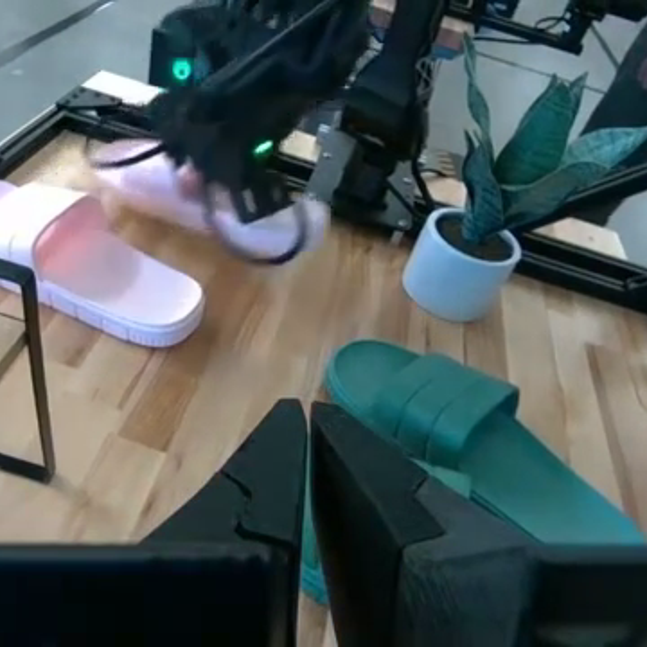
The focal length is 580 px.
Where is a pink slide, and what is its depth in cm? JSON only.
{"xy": [36, 223], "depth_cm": 48.0}
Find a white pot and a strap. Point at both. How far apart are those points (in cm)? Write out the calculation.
White pot: at (452, 281), depth ≈ 56.7 cm
Strap: at (435, 401), depth ≈ 43.3 cm
Gap across the image ≈ 11.5 cm
Depth gap = 56.7 - 43.3 = 13.4 cm
Straight-line distance = √(gap across the image² + depth gap²) = √(11.5² + 13.4²) = 17.7 cm
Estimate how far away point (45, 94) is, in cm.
269.0
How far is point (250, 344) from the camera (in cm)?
51.3
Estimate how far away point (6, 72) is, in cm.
277.2
